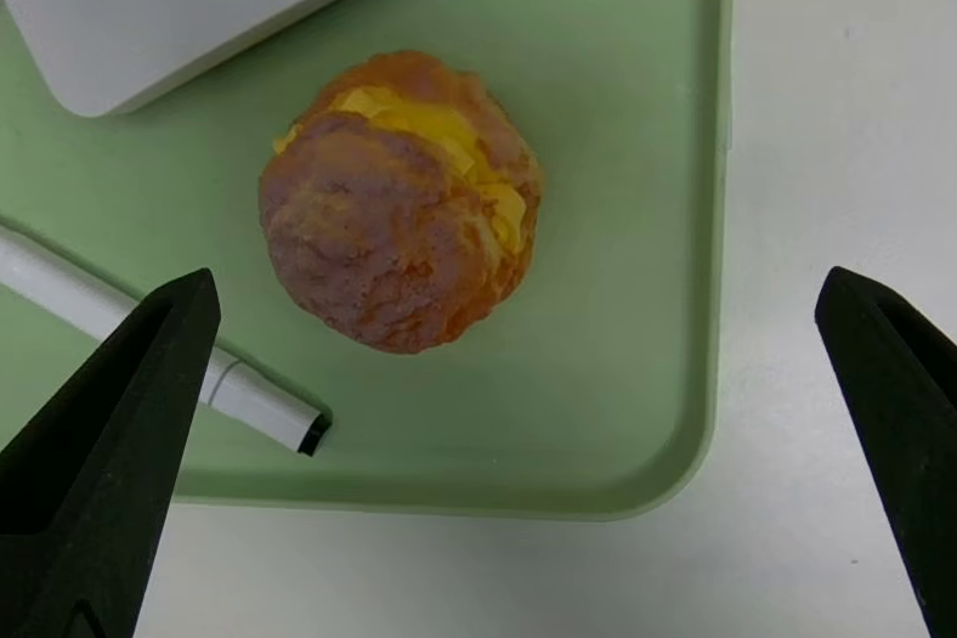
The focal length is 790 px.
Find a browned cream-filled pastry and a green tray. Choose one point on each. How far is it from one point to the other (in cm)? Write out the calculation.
Browned cream-filled pastry: pixel (400, 187), depth ≈ 18.5 cm
Green tray: pixel (541, 422), depth ≈ 25.0 cm
Offset across the image ≈ 7.5 cm
Depth offset = 25.0 − 18.5 = 6.5 cm
Straight-line distance = √(offset across the image² + depth offset²) = √(7.5² + 6.5²) = 9.9 cm
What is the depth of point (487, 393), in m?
0.250
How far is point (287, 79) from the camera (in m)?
0.239
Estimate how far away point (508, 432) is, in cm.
25.2
